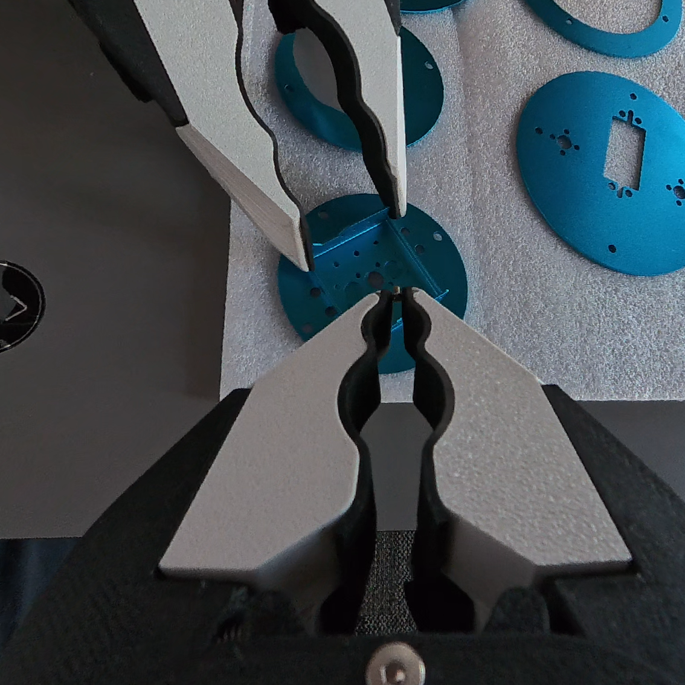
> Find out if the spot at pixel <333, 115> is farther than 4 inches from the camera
Yep.
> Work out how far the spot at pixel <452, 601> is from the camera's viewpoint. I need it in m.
0.213 meters.
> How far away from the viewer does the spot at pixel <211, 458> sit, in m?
0.084 meters.
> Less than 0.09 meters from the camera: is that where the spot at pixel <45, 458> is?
Nope.
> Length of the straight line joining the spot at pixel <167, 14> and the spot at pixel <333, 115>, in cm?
9.4 centimeters.
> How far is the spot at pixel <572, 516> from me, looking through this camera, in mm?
67 millimeters.
